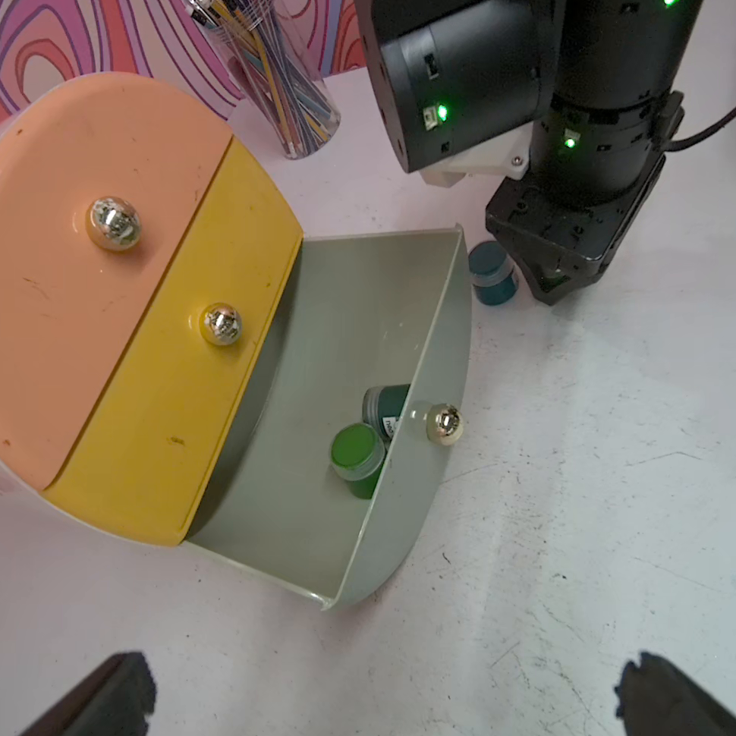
<question>Which way should I jog the tool to line it up with the light green jar located at (356, 453), left or right?</question>
<answer>left</answer>
<question>Camera-to-light green jar located at (356, 453) range?</question>
<answer>around 12.2 in</answer>
